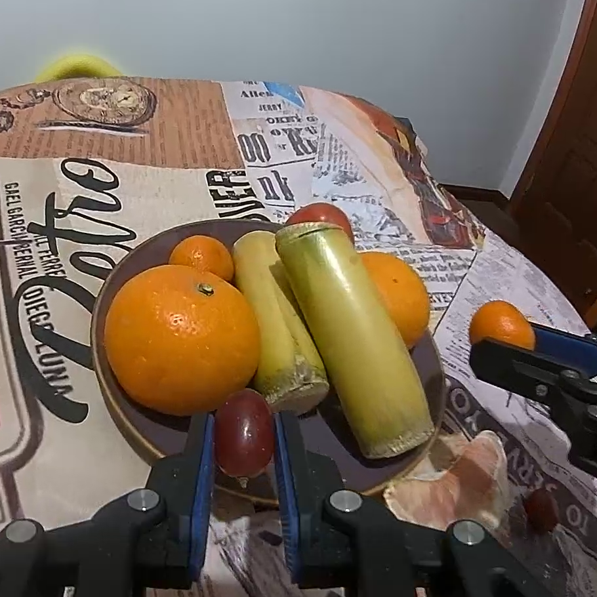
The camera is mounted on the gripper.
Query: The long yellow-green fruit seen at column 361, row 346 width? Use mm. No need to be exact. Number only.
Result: 36
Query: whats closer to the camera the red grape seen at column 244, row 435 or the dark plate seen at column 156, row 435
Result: red grape
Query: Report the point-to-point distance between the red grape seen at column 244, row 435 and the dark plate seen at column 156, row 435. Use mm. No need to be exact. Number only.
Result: 56
